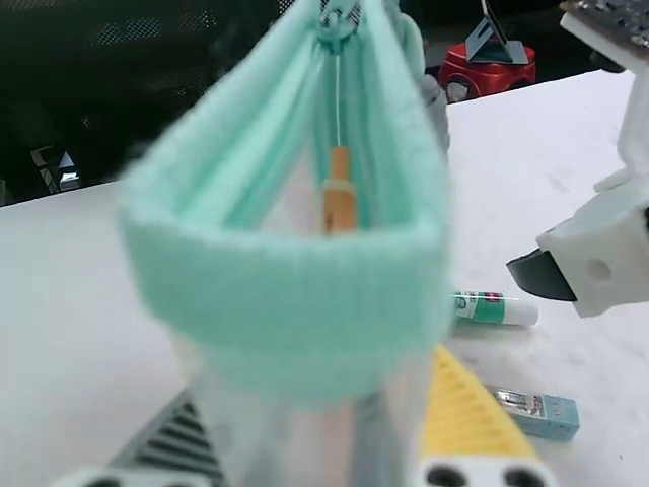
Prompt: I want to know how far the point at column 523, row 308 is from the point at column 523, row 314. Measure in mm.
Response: 4 mm

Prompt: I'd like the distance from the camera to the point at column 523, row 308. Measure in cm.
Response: Looks like 33.4 cm.

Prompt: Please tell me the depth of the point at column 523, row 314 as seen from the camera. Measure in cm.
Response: Close to 33.3 cm.

